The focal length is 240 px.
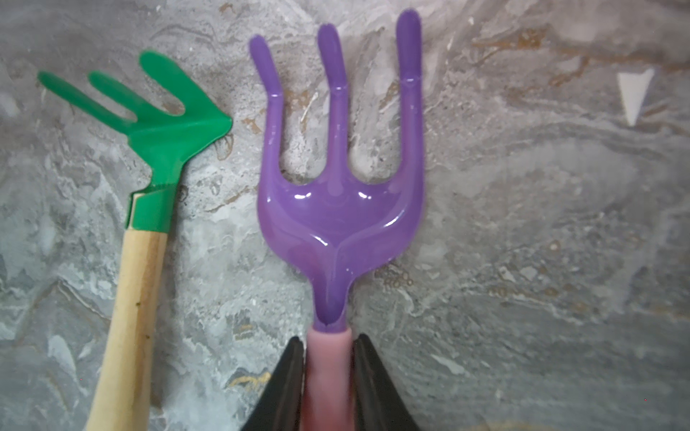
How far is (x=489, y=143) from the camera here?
9.7 cm

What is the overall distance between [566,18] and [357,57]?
8.4 cm

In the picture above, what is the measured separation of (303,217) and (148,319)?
8.7cm

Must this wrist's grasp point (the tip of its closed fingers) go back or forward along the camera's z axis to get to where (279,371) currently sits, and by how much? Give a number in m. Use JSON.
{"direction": "back", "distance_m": 0.021}

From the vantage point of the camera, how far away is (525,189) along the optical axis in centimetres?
9.2

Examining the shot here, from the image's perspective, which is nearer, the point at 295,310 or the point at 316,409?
the point at 316,409

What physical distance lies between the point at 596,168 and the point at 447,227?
0.054 metres

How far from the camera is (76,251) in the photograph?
0.154 metres

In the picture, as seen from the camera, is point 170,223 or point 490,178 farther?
point 170,223

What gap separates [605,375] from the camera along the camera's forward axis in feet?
0.263

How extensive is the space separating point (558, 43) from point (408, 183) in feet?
0.254

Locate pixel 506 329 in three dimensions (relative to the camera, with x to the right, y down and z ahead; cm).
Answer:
(6.4, 4.0, 8.9)

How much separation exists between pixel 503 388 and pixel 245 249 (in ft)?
0.387

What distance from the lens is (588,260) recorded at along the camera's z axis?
8.5 cm

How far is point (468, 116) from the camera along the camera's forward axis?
0.100m

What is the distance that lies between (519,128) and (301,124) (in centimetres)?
9.3

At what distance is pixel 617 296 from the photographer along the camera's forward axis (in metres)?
0.082

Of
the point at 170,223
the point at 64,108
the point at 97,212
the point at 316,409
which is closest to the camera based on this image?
the point at 316,409

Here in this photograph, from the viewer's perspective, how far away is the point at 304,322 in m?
0.108

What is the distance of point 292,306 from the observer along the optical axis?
0.363ft

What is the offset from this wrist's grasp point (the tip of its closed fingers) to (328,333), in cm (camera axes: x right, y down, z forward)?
(-0.2, -1.1, -1.0)

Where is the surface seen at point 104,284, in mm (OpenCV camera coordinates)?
(-136, 40, 144)

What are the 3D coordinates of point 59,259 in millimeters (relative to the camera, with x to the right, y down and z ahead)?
(-178, 28, 157)

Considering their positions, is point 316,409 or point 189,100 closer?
point 316,409

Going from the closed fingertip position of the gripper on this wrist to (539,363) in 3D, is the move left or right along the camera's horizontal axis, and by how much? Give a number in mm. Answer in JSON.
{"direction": "right", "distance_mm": 72}

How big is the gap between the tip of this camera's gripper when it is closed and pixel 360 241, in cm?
4.1

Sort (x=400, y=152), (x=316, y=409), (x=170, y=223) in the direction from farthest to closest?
(x=170, y=223) > (x=400, y=152) > (x=316, y=409)
